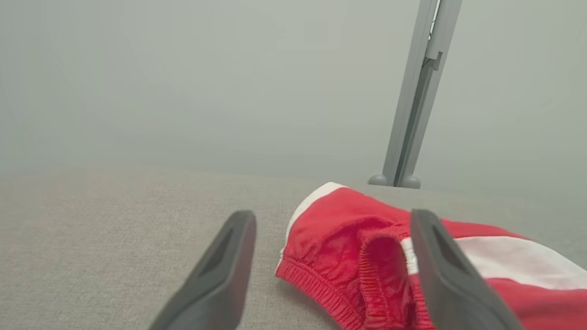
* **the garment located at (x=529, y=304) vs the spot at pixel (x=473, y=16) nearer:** garment located at (x=529, y=304)
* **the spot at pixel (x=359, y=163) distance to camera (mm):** 801
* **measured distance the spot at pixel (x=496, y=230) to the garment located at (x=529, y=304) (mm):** 60
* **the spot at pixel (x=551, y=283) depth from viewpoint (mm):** 236
